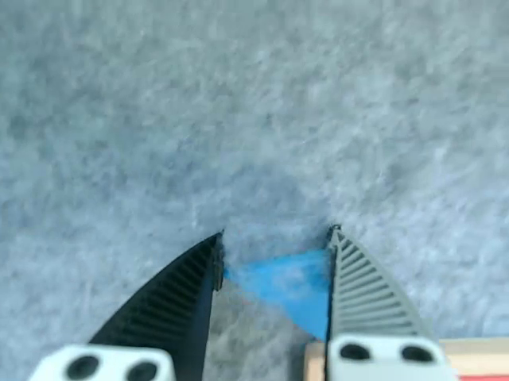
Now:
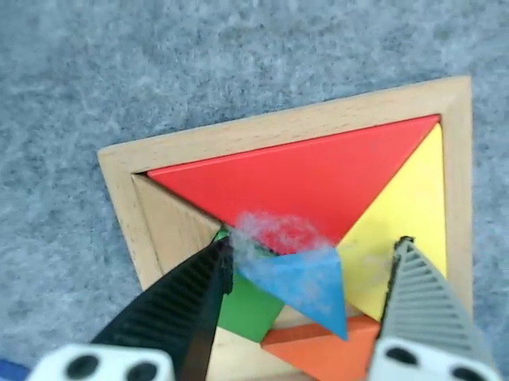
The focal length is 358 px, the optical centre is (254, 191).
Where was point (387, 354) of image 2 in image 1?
on the gripper
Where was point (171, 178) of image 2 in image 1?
out of view
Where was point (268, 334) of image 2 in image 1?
out of view
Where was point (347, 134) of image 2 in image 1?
out of view
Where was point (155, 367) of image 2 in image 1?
on the gripper
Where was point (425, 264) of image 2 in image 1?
on the gripper
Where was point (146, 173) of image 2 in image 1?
out of view
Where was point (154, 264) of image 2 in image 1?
out of view
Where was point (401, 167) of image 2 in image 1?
out of view
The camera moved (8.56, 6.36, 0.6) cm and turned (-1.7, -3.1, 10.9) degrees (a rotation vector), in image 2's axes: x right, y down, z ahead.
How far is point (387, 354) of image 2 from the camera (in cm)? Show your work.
In image 1: it moves with the camera, so can't triangulate
Estimated depth: about 7.6 cm
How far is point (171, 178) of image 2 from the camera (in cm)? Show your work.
In image 1: out of view, so can't triangulate
Estimated depth: about 11.8 cm
